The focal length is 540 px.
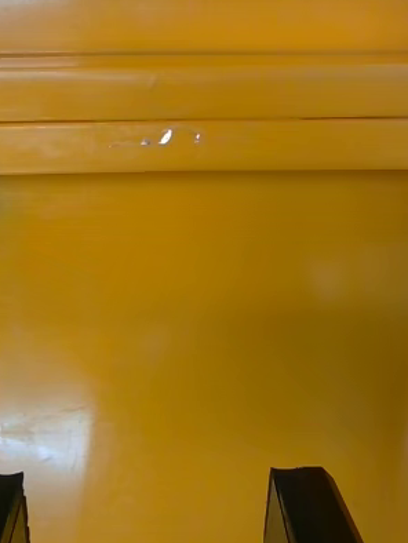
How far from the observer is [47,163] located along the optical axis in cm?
15.5

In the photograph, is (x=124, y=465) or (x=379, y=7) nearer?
(x=379, y=7)

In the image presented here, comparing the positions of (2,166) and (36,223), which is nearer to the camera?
(2,166)

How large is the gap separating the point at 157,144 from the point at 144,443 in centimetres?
16.8

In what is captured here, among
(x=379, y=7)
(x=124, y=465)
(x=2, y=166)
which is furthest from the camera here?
(x=124, y=465)

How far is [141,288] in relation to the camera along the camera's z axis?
241 millimetres

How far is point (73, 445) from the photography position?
267mm

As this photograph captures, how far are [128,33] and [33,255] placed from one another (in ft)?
0.330

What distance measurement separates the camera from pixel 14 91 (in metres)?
0.145

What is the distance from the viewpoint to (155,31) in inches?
8.00

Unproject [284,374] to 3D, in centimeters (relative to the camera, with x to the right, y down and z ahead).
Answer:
(3.7, 4.8, 26.4)

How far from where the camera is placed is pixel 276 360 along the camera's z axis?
0.261 meters

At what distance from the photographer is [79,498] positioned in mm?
279

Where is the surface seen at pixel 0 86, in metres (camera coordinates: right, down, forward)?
(-0.057, -0.052, 0.144)

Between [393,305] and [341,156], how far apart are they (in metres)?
0.115

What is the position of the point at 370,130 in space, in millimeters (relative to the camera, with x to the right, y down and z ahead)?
(48, -41, 161)

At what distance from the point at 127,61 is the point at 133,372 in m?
0.139

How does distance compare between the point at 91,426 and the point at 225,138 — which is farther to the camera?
the point at 91,426

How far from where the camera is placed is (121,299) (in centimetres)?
24.2

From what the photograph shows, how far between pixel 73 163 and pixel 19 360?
0.127 metres

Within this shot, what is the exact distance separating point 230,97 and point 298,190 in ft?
0.287

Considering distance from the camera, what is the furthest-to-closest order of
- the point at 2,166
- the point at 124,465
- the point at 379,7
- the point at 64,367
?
the point at 124,465 → the point at 64,367 → the point at 379,7 → the point at 2,166

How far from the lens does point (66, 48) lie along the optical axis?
7.95 inches
